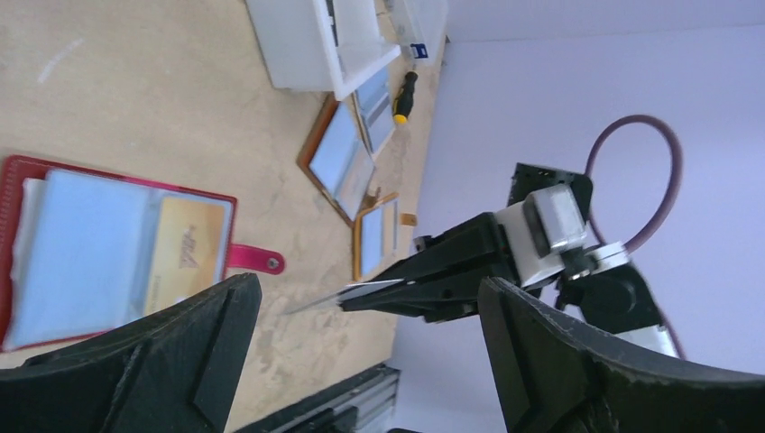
**Question:** Someone facing the camera is told to glance toward the yellow card near column 189, row 230. With 12 o'clock straight ahead, should they glance nearer 9 o'clock or 3 o'clock?
**Answer:** 3 o'clock

**Question:** Suppose two copies of the yellow card near column 189, row 230 slid sideways at the same speed in opposite directions. Which way, left or right, is the one that exits the photo first going?
**Answer:** left

